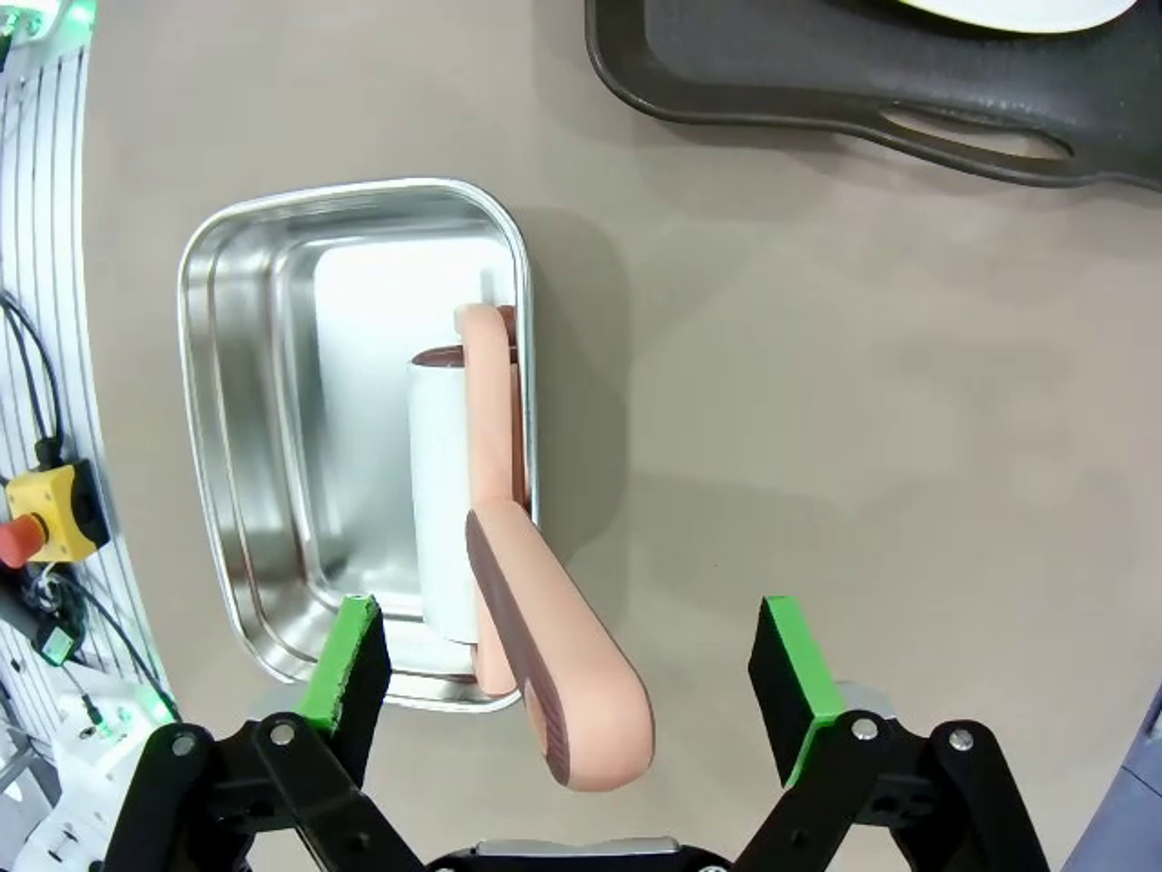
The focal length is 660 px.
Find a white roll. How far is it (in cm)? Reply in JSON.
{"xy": [438, 413], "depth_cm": 20.7}
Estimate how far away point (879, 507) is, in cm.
24.9
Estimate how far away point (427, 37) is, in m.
0.217
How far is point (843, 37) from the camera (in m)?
0.198
